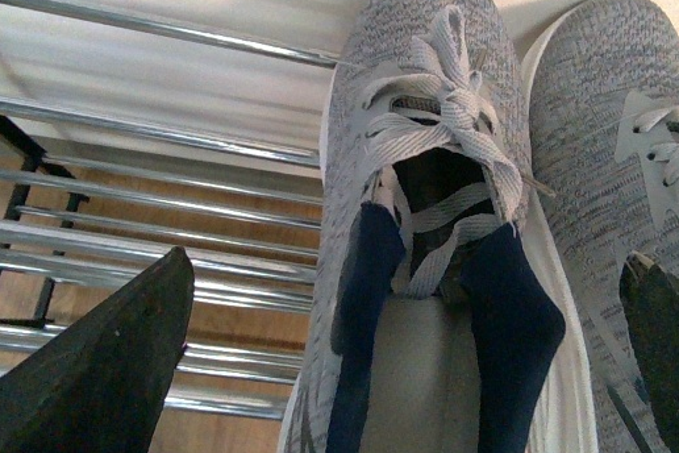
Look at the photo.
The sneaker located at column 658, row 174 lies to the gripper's right.
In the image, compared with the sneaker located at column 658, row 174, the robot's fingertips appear lower.
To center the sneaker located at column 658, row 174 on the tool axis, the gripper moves 11 cm to the right and 4 cm down.
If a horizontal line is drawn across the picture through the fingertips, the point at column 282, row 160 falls above it.
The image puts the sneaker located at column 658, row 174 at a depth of 20 cm.
